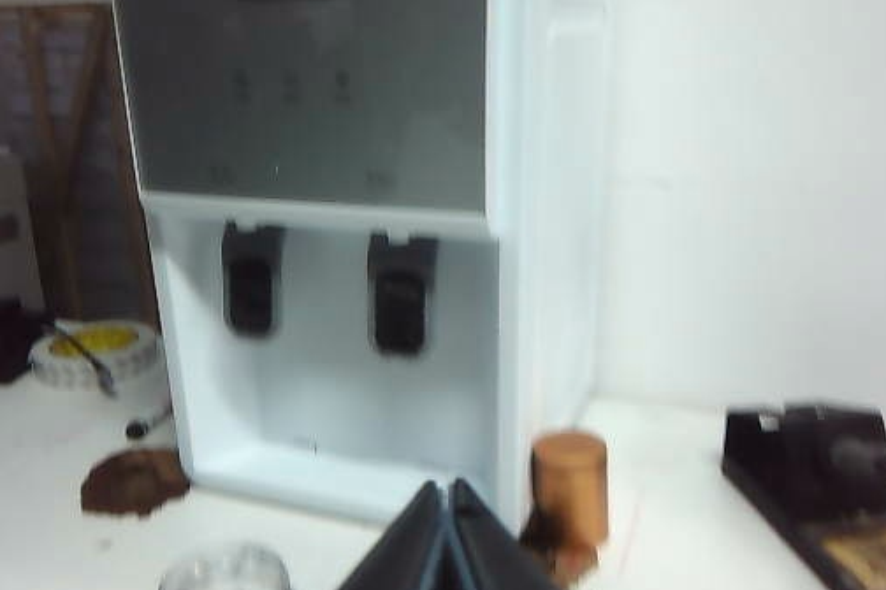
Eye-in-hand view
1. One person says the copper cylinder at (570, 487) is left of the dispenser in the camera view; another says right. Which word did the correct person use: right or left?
right
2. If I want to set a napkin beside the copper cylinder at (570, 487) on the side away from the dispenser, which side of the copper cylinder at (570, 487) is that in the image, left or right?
right
